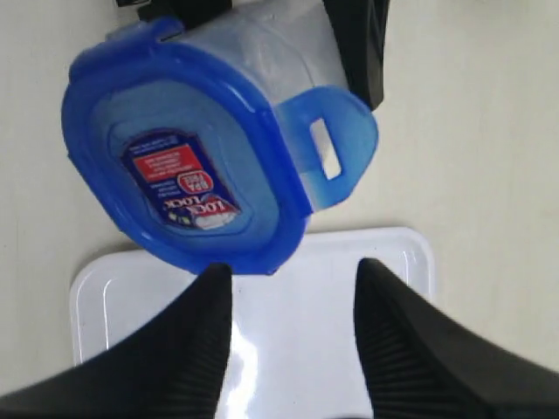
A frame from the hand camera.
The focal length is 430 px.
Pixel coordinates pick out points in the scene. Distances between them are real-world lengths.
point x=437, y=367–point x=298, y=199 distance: 70 mm
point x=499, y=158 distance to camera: 367 mm
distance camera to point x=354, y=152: 138 mm
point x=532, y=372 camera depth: 63 mm
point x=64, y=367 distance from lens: 293 mm
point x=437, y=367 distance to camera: 65 mm
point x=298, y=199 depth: 129 mm
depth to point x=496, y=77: 361 mm
